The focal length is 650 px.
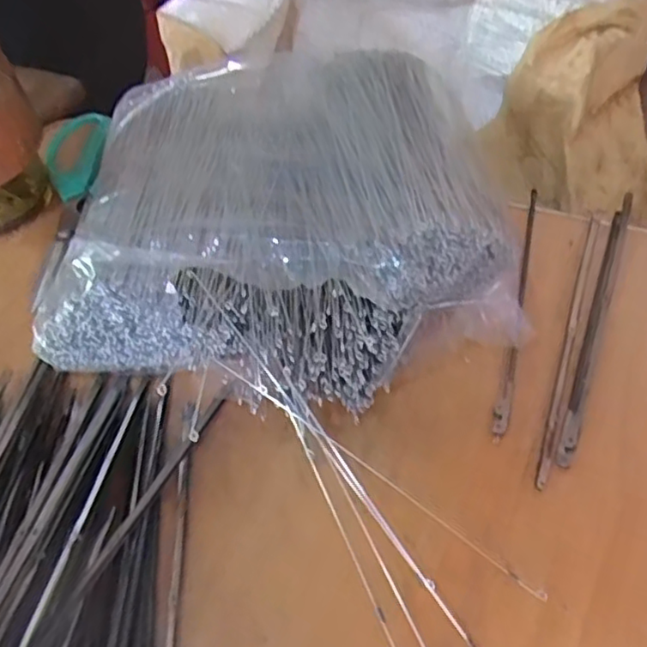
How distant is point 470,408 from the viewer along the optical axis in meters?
0.30

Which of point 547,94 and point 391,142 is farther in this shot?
point 547,94

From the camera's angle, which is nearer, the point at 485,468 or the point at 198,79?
the point at 485,468

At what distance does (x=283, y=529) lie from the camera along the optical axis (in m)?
0.27

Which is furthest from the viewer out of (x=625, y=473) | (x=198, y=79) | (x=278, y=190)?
(x=198, y=79)

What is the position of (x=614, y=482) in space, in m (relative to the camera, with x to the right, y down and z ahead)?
(0.123, 0.067, 0.274)

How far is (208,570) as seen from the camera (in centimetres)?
26.7

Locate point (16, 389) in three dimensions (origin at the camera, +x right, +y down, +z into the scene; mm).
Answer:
(-153, 33, 322)

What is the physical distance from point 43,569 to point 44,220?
0.788 ft

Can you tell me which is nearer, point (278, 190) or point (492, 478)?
point (492, 478)

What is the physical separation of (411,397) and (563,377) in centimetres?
7.1

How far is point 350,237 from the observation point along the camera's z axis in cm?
30.1

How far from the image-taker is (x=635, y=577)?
25.0 cm

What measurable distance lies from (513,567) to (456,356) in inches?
4.00

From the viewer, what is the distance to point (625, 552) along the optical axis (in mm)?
256

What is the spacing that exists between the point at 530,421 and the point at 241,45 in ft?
1.15

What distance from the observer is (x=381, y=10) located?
48.8cm

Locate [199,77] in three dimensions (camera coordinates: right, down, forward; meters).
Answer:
(-0.073, -0.146, 0.383)

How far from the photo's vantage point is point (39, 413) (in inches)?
12.31

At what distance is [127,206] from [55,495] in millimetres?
140

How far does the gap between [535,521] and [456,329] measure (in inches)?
3.68

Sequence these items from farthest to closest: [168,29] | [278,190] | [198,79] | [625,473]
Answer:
[168,29] > [198,79] > [278,190] > [625,473]

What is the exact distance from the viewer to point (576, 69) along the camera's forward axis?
0.39m
